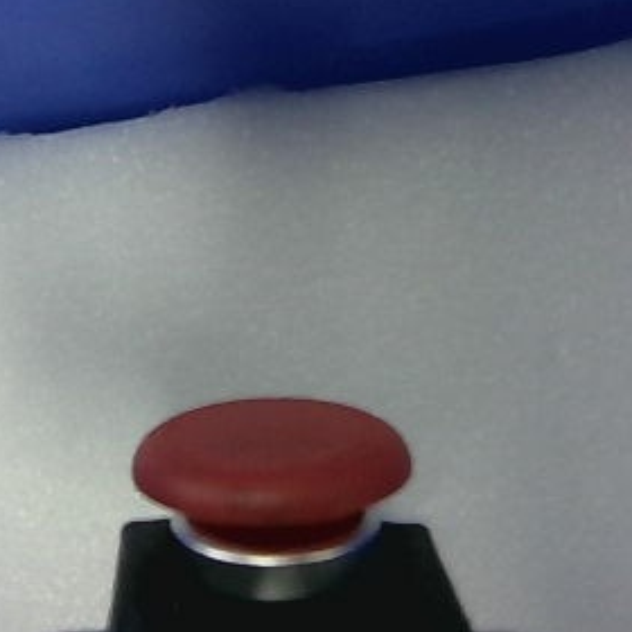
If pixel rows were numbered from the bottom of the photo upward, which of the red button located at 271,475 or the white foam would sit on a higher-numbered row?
the white foam
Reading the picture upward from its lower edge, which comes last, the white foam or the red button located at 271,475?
the white foam
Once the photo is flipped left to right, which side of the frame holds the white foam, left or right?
left
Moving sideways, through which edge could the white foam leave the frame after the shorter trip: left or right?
right
